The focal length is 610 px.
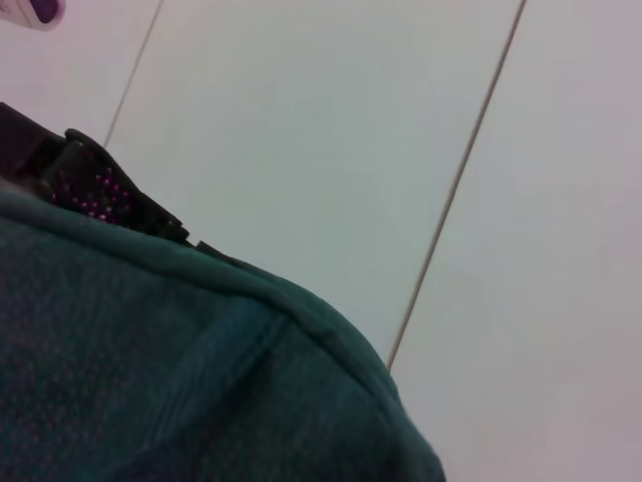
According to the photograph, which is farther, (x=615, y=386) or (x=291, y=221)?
(x=291, y=221)

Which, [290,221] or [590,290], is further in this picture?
[290,221]

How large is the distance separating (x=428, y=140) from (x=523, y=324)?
6.11 inches

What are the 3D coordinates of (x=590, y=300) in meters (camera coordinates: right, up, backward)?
(0.176, -0.039, -0.410)

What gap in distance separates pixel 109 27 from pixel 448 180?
1.269ft

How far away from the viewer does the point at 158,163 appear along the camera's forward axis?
1.867ft

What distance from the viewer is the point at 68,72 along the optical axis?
0.63 m

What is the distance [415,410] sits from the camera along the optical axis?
44.4cm

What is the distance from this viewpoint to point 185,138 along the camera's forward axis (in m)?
0.56

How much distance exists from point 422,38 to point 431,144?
0.09m

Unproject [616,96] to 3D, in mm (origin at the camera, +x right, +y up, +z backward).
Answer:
(199, 101, -424)

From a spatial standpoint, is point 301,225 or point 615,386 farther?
point 301,225

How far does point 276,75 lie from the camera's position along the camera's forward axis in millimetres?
533

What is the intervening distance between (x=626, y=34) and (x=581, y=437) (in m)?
0.28

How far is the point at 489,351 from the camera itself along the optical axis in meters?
0.43

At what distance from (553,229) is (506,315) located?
0.225 ft

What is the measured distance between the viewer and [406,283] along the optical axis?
1.515ft

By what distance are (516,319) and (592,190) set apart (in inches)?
4.06

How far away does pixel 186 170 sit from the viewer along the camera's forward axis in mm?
556

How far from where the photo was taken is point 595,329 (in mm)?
406

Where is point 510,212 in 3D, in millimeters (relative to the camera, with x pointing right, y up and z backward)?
(131, 22, -440)
